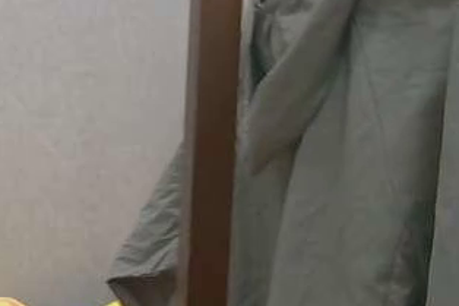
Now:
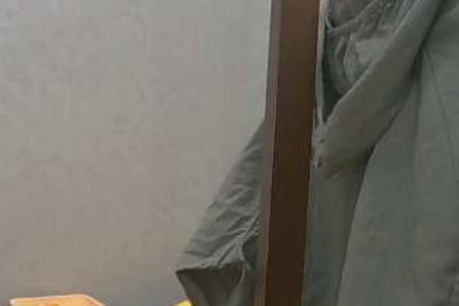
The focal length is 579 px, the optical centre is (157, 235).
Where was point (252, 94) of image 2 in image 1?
[181, 89]
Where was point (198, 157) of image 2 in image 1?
[126, 153]
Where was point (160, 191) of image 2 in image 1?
[87, 188]
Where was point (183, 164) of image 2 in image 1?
[111, 160]
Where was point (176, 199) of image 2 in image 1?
[104, 197]
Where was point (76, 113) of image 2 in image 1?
out of view
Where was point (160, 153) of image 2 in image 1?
[87, 148]
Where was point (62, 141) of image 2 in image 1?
out of view
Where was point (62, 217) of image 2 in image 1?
out of view
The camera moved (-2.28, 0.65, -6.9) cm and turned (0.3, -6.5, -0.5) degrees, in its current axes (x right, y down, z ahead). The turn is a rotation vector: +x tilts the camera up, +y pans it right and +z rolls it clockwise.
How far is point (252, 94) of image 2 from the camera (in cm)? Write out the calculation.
In image 1: (181, 89)
Lens distortion: small
Corrected for the turn = (181, 89) rotated by (-0.3, 6.5, 0.5) degrees = (249, 91)
Shift in x = 249 − 252 = -3 px, too small to triangulate
Depth ≈ 240.5 cm
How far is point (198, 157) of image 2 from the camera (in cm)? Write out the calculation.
In image 1: (126, 153)
Lens distortion: small
Corrected for the turn = (126, 153) rotated by (-0.3, 6.5, 0.5) degrees = (192, 156)
Shift in x = 192 − 198 = -6 px, too small to triangulate
Depth ≈ 230.2 cm
